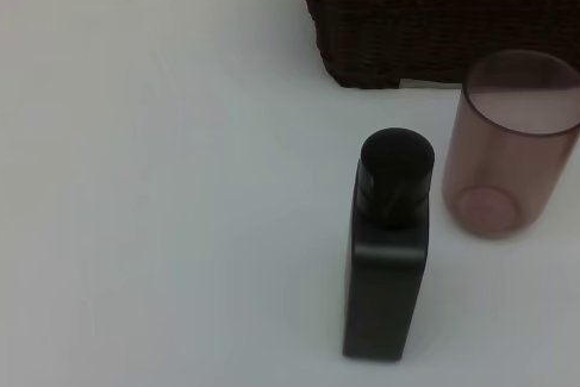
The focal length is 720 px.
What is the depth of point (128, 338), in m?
0.39
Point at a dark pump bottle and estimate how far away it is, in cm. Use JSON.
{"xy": [390, 247], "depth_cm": 31.3}
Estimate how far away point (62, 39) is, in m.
0.54
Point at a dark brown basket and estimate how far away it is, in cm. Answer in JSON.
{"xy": [479, 16], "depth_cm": 44.5}
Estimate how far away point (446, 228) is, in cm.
43.9
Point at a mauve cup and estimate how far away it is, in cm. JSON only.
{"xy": [515, 138], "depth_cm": 36.1}
